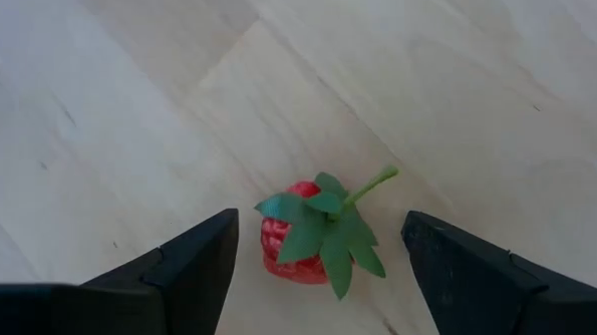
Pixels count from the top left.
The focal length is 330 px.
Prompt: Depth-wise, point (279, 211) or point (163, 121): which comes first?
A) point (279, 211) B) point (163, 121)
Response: A

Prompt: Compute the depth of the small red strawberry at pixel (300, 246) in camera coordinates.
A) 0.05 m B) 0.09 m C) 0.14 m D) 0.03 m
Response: B

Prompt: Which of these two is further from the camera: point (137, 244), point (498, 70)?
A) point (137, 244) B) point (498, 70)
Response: A

